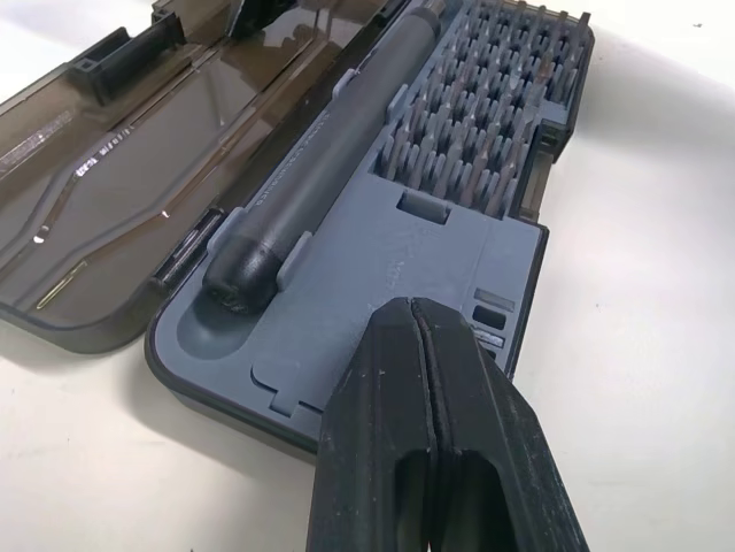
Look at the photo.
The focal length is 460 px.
(1) Guess how far the spot at pixel (224, 130) is from the lens. Report lengths in inches. A rough figure will do.
Solution: roughly 6 in
(2) Can you tell me which is farther away, the spot at pixel (443, 135) or the spot at pixel (428, 55)?
Solution: the spot at pixel (428, 55)
(3) How far away does the spot at pixel (330, 222) sit from the point where this was shot (inches)? A rough figure will do.
Solution: roughly 5 in
(4) Straight-line distance, the spot at pixel (569, 326) to the spot at pixel (428, 55) (inches)? A rough figure will do.
Solution: roughly 4 in
(5) Work out how far the spot at pixel (569, 326) is from the camera's viewpoint. Report lengths in inches. A rough figure will do.
Solution: roughly 6 in
